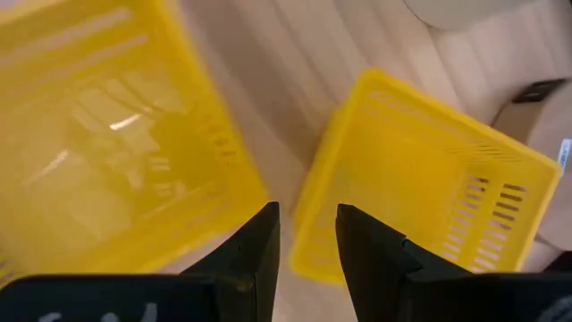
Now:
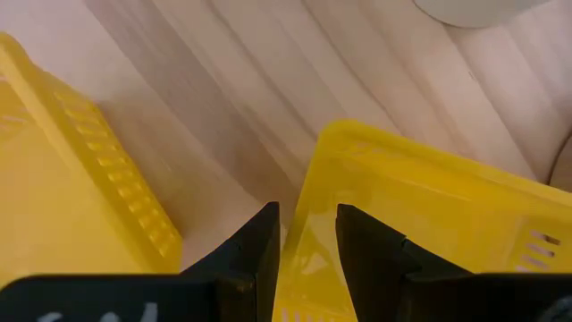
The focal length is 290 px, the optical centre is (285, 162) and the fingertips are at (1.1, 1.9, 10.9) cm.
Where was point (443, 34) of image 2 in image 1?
[426, 32]
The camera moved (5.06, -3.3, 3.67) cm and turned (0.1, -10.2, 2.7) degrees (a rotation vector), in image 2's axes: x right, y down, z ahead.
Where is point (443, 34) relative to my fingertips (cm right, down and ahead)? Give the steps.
Same point in image 1: (426, 32)
Lens distortion: small
Without the rotation = (426, 32) rotated by (-0.1, 10.2, -2.7) degrees = (489, 10)
Shift in x = 489 − 443 = 46 px
Pixels from centre = 489 − 285 = 204 px
Depth = (focal length × move right − pixels from centre × move ahead) / shift = (290 × 5.06 − 204 × 3.67) / 46 = (1467.4 − 748.68) / 46 = 718.72 / 46 = 15.6 cm
Right of the camera ≈ 8.6 cm
Down from the camera ≈ -7.0 cm
Offset = (right, down, depth) − fingertips = (8.6, -7.0, 15.6) − (1.1, 1.9, 10.9) = (7.5, -8.9, 4.7) cm
Is that point where the fingertips would close? no
